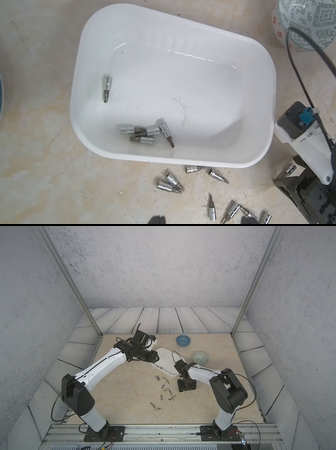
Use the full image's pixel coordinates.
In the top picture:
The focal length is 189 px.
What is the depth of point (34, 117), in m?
0.237
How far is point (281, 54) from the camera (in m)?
0.348
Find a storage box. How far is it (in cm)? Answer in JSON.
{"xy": [183, 82], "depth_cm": 29.3}
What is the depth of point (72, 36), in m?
0.255
